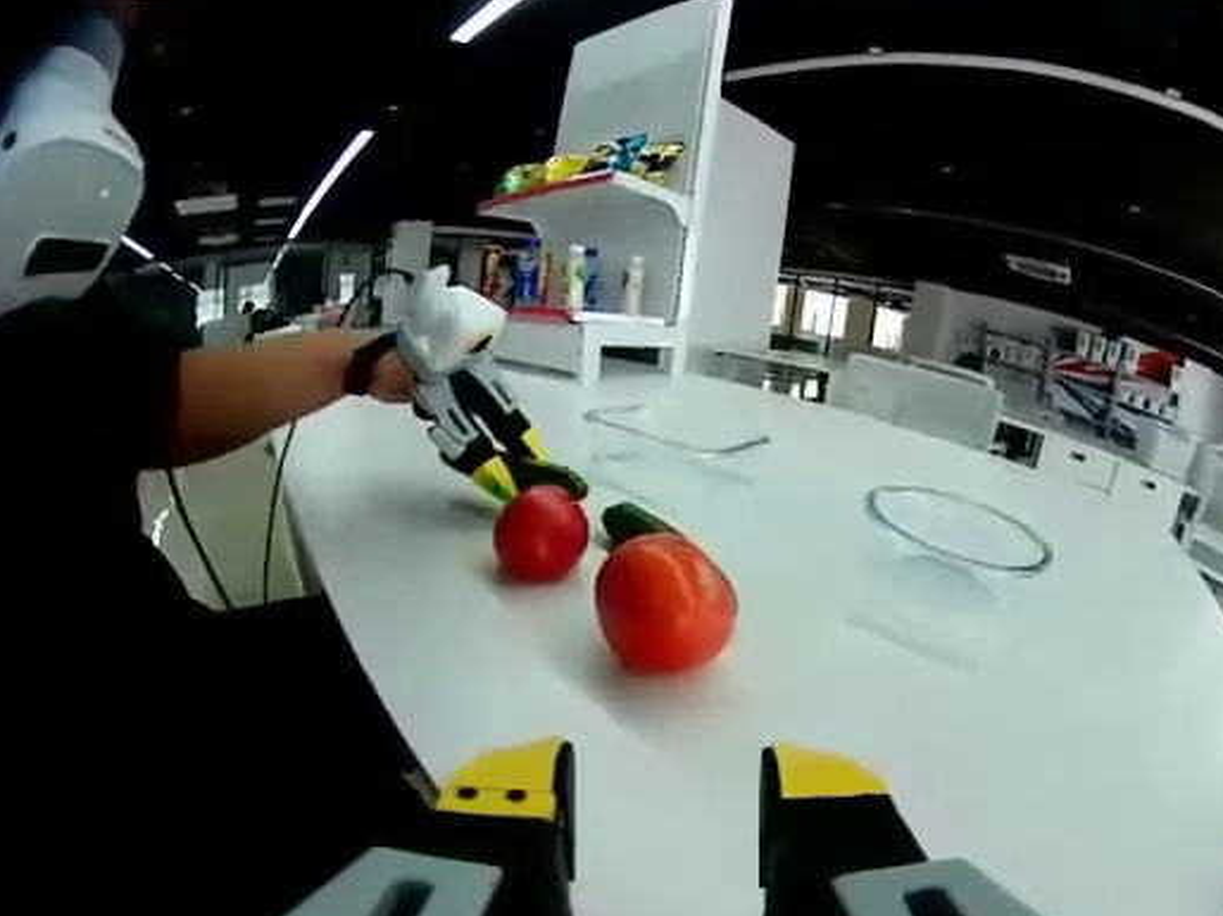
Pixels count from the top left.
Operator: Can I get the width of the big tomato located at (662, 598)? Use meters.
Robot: Around 0.075 meters
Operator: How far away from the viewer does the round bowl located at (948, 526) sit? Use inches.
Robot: Around 17.1 inches
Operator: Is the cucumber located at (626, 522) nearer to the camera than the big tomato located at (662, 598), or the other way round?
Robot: The big tomato
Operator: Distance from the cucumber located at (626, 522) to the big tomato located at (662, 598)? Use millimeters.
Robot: Around 160 millimeters
